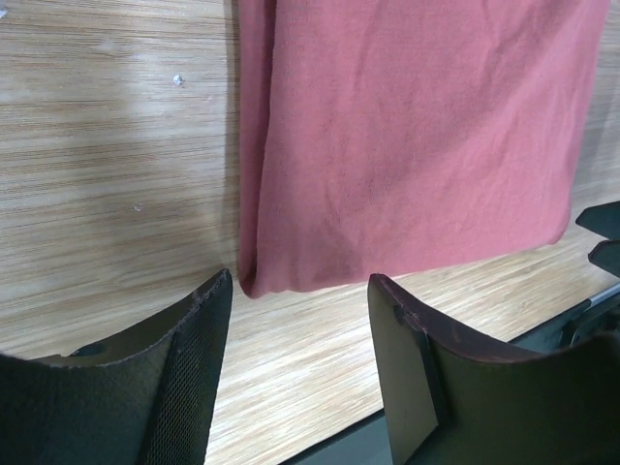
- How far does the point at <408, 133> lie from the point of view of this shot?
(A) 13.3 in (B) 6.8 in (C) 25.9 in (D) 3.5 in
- B
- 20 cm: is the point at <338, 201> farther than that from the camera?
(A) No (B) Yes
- A
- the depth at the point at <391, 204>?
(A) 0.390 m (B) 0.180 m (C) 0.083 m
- B
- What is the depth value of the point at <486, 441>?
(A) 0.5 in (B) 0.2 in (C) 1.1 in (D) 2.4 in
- D
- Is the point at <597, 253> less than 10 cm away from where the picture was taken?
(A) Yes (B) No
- B
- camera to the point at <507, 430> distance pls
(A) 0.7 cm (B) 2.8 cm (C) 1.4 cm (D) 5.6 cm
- D
